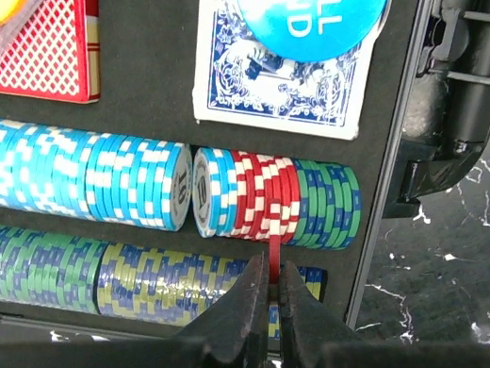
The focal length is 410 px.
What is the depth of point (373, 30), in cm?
14.3
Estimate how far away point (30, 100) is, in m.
0.169
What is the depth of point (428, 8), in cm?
14.9
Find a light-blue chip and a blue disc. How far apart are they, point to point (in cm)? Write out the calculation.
Light-blue chip: at (182, 178), depth ≈ 17.3 cm
Blue disc: at (312, 15), depth ≈ 13.1 cm
Difference in the image plane ≈ 7.2 cm
Depth difference = 17.3 - 13.1 = 4.2 cm
Total distance = sqrt(difference in the image plane^2 + depth difference^2) = sqrt(7.2^2 + 4.2^2) = 8.3 cm
